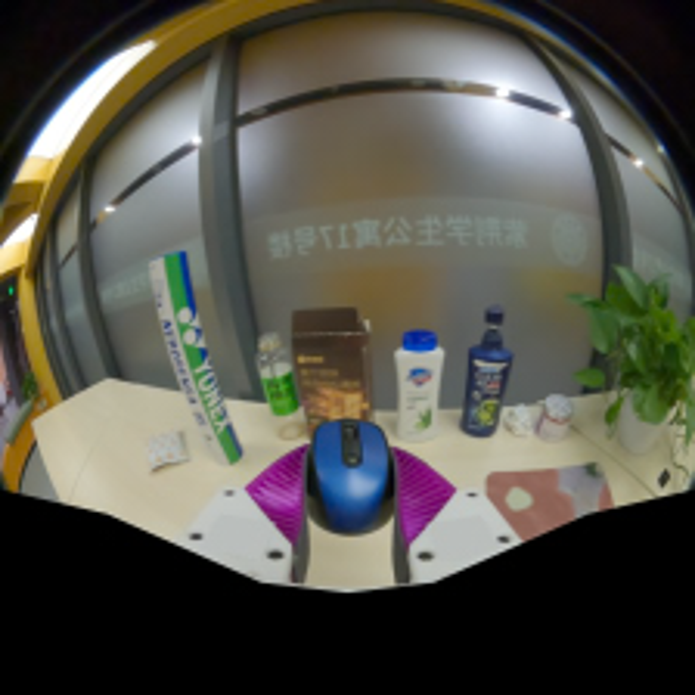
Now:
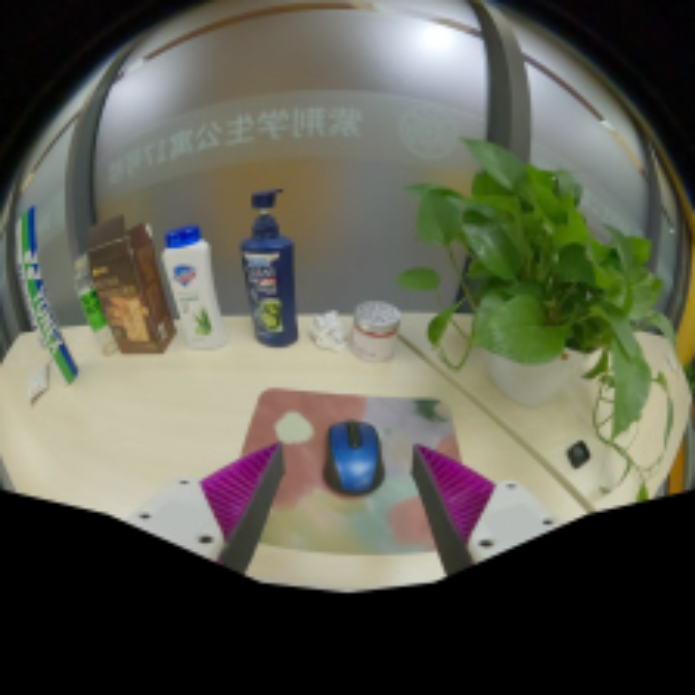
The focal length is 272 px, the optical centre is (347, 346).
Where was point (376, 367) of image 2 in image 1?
[557, 446]
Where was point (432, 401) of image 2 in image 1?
[593, 464]
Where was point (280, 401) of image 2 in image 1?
[503, 481]
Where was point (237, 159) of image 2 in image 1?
[428, 261]
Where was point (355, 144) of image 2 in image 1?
[524, 254]
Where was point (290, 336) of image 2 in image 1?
[493, 427]
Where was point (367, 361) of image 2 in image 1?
[550, 442]
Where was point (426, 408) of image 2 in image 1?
[590, 469]
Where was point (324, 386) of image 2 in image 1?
[528, 465]
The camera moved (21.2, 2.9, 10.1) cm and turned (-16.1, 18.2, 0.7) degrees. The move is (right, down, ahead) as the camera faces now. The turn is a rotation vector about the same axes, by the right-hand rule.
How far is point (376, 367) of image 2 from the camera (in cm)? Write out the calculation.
Same point in image 1: (557, 446)
Lens distortion: too large to triangulate
Depth by eye ≈ 40.7 cm
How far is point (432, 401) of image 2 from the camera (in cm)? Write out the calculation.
Same point in image 1: (593, 464)
Lens distortion: too large to triangulate
Depth by eye ≈ 35.5 cm
